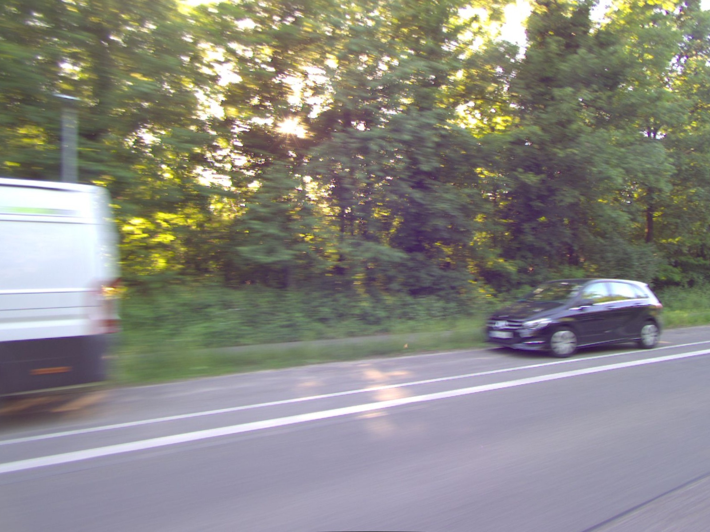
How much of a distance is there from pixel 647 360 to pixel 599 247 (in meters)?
15.3

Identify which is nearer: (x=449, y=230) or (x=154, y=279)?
(x=154, y=279)

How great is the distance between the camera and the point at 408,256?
51.0 feet

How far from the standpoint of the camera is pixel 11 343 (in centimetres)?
444

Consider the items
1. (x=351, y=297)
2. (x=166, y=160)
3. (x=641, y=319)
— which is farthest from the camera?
(x=351, y=297)

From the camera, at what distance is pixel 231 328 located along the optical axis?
36.6ft

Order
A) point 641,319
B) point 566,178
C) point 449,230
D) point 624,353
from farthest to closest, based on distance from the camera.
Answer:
point 566,178 → point 449,230 → point 641,319 → point 624,353

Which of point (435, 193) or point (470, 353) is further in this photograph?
point (435, 193)

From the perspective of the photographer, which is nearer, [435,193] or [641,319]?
[641,319]

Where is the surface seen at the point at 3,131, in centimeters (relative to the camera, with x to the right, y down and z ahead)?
(-834, -306, 1078)

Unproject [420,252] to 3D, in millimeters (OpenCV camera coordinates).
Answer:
(2437, -500, 15998)

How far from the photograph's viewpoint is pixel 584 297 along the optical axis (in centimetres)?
869

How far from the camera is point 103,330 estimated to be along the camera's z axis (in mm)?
4768

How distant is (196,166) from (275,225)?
18.6 ft

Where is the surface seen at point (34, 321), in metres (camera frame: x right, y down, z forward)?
(-3.21, 0.54, 4.53)

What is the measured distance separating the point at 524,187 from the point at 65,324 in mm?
16541

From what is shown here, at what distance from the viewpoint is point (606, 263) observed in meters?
20.6

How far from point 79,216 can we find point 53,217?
0.22 metres

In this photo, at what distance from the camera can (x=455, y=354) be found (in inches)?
336

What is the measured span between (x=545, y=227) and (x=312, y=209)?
10.7 meters

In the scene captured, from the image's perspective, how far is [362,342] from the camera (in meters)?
9.43

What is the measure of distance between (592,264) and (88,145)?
69.1ft

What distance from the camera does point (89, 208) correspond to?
4870 mm
